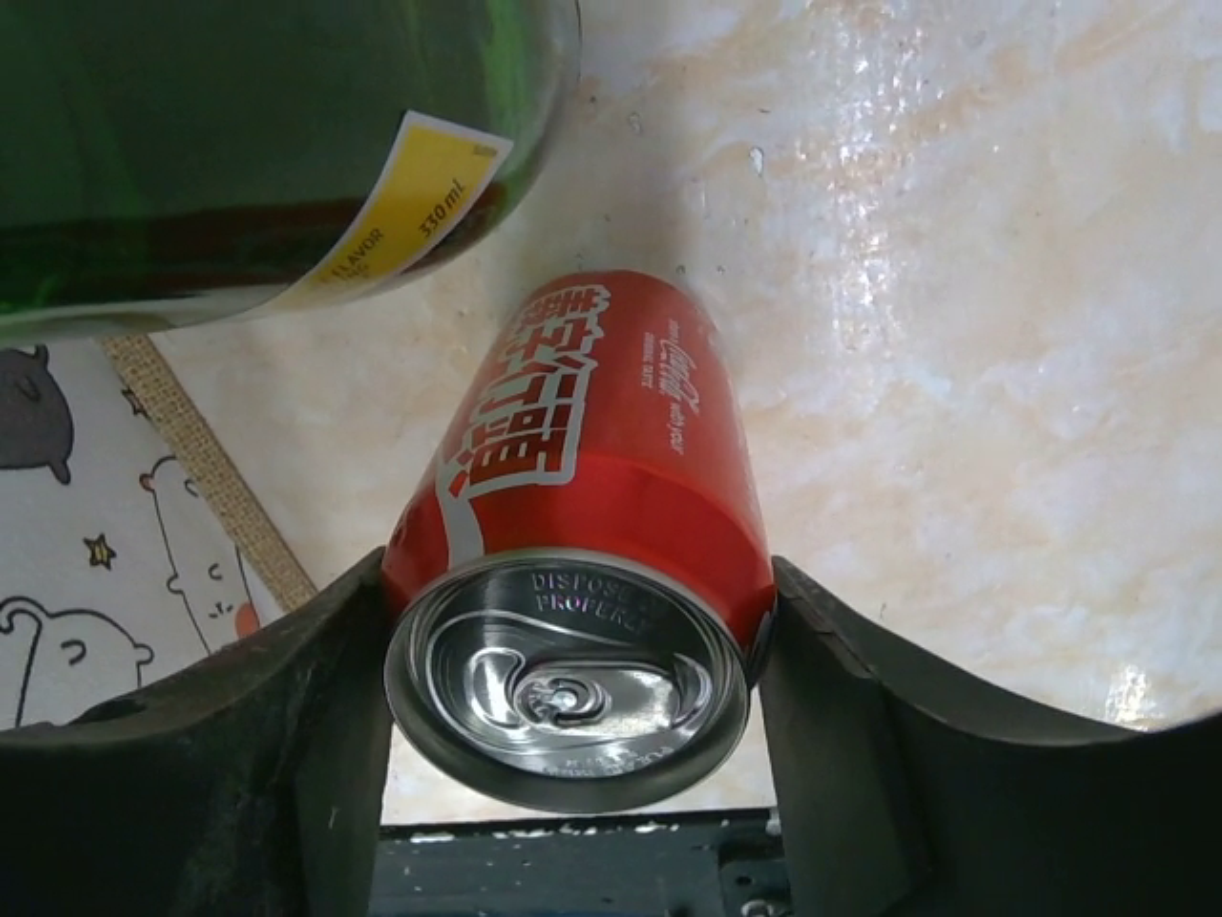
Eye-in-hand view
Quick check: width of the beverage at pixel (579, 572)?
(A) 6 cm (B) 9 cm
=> (A) 6 cm
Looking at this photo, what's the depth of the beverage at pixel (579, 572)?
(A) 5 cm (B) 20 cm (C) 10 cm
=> (C) 10 cm
